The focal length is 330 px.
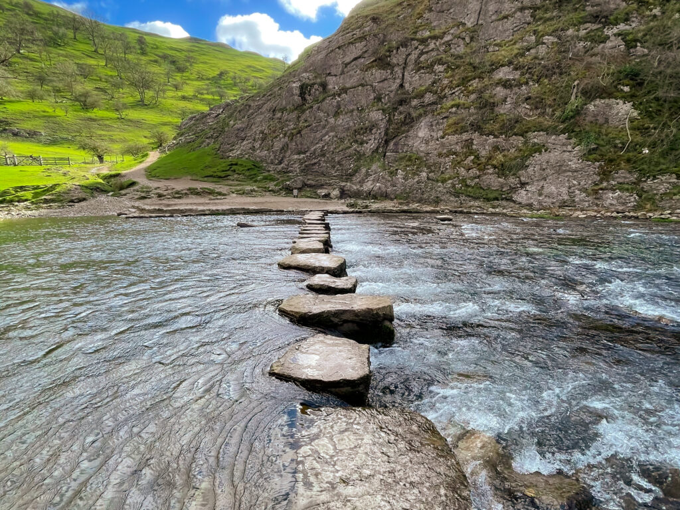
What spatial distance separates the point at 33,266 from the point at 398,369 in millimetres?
13135

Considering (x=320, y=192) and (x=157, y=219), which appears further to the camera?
(x=320, y=192)

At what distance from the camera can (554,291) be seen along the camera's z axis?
31.8 ft

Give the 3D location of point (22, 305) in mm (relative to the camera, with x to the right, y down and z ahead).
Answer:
(-7214, 1156, 7492)

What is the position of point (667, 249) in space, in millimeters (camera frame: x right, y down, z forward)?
(14858, -256, 14961)

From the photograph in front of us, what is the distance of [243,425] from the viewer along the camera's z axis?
3.79 metres

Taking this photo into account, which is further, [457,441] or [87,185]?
[87,185]

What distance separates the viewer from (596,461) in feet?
12.5

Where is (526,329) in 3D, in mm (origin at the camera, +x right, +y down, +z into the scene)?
(4090, 1640, 7230)

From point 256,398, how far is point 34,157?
86.0 m

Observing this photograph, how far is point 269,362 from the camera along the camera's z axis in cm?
520

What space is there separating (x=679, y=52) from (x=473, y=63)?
21.8 meters

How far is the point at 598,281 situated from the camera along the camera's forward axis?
10.5 meters

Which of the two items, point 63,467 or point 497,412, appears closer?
point 63,467

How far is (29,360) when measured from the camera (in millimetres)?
5195

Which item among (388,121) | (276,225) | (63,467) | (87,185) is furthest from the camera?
(388,121)

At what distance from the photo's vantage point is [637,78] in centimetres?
3450

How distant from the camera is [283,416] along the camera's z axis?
393 cm

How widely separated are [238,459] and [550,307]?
835 centimetres

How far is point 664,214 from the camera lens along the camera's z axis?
2516 centimetres

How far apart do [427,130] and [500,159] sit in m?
11.7

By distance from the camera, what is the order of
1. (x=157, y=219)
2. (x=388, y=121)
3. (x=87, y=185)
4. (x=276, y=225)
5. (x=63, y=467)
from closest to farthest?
(x=63, y=467) → (x=276, y=225) → (x=157, y=219) → (x=87, y=185) → (x=388, y=121)

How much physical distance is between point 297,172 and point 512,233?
3952 centimetres
